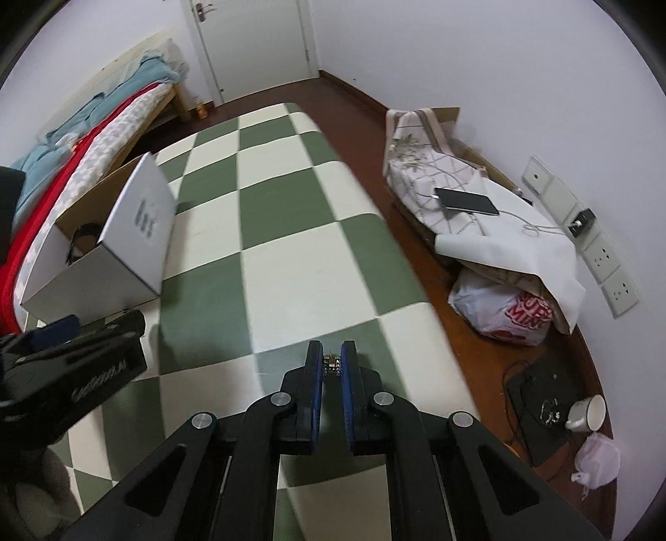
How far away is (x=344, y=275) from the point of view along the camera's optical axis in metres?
0.164

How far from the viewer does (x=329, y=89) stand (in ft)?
4.986

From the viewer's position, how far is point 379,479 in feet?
0.332

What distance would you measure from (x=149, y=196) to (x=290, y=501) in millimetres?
246

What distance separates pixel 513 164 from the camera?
0.527 m

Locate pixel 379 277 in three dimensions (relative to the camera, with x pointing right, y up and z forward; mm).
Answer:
(30, 4, 161)

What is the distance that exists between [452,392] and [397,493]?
0.303ft

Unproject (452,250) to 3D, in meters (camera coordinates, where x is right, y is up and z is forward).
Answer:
(0.241, 0.065, 0.469)

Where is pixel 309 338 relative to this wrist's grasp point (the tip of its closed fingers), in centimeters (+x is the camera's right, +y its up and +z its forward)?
(-1.4, 0.4, 1.6)

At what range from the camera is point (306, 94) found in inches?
59.18

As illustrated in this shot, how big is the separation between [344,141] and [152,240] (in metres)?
1.104

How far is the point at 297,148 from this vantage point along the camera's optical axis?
253 millimetres

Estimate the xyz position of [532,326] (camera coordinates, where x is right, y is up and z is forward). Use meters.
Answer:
(0.416, -0.090, 0.406)

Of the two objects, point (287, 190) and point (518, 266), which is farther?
point (518, 266)

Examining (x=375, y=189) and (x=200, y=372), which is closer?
(x=200, y=372)

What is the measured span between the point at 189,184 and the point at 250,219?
12.4cm

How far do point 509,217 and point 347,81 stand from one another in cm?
155.3

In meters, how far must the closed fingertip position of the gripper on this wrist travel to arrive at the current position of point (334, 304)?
0.034

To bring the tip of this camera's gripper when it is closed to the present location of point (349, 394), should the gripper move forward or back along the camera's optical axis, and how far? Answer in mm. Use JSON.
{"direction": "back", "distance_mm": 44}

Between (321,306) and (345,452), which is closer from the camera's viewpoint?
(345,452)

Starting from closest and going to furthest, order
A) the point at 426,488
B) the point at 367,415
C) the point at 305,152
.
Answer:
the point at 426,488, the point at 367,415, the point at 305,152

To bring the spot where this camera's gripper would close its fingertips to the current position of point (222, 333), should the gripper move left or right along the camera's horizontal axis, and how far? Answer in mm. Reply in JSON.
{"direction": "left", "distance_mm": 71}

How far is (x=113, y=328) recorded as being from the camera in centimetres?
10.7

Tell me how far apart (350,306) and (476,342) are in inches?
21.43

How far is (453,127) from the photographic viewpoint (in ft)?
1.965

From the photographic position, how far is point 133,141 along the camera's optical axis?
74.6cm

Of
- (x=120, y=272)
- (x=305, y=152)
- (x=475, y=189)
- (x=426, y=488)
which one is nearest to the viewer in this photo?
(x=426, y=488)
